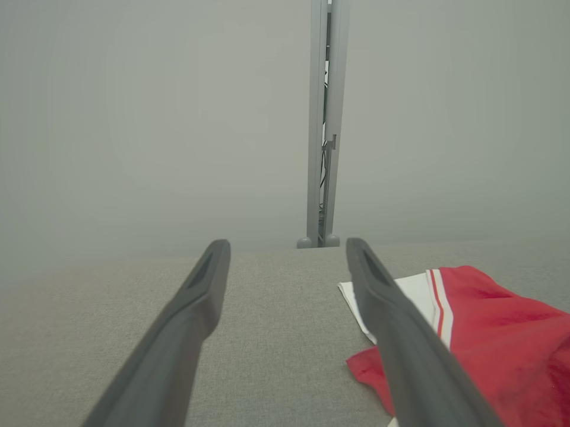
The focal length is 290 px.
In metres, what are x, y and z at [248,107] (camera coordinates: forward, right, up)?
(0.639, -0.079, 0.229)

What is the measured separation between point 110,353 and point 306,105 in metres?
0.57

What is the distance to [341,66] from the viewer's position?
2.052 ft

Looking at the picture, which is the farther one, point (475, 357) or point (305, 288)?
point (305, 288)

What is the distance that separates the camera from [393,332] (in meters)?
0.07

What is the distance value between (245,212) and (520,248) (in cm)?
56.7

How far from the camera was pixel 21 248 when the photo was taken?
0.74 meters

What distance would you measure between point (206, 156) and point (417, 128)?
0.49 metres

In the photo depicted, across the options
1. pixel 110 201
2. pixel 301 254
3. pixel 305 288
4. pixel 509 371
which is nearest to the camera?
pixel 509 371

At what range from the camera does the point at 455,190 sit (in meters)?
0.74

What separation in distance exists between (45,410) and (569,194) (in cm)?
112.1

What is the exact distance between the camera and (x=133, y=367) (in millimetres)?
58

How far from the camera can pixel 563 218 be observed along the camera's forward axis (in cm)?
77.7

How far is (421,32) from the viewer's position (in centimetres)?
60.0

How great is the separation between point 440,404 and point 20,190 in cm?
91.2

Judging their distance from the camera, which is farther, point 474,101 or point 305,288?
point 474,101

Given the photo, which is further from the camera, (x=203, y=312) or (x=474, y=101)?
(x=474, y=101)

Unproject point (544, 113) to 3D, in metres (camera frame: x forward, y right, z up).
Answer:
(0.663, 0.615, 0.238)

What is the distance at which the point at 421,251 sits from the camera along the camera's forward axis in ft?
1.53

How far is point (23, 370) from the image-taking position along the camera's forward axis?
26.8 centimetres

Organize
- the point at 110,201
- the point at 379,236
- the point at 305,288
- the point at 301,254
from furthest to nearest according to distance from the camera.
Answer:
the point at 379,236
the point at 110,201
the point at 301,254
the point at 305,288

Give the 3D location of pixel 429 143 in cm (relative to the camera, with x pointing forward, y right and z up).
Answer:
(69.2, 34.5, 16.8)

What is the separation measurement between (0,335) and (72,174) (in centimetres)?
45.7
